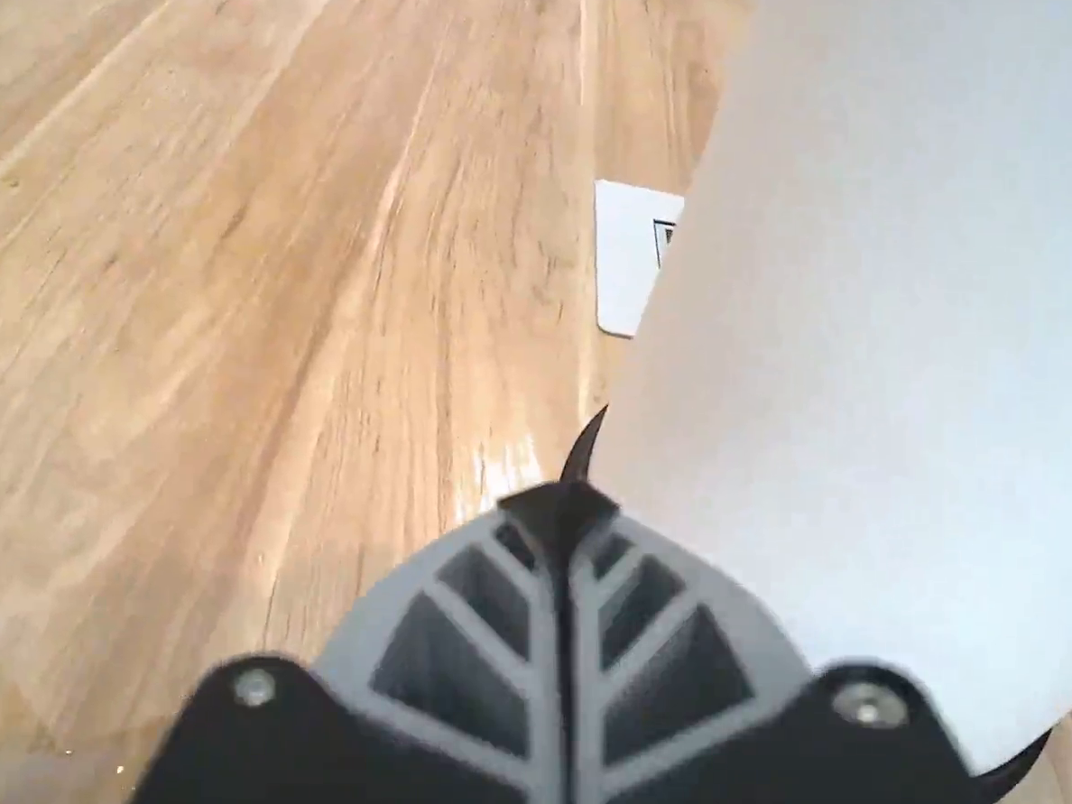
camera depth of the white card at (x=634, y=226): 438 mm.
